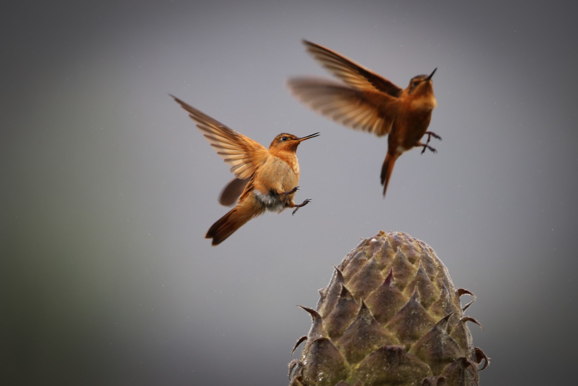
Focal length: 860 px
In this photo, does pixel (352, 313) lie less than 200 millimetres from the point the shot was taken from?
No.
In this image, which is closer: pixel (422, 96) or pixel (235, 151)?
Pixel (422, 96).
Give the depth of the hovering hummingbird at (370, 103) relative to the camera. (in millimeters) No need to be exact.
588 millimetres.
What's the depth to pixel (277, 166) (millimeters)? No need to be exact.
646 millimetres.
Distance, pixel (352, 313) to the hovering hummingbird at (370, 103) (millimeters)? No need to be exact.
172 millimetres.
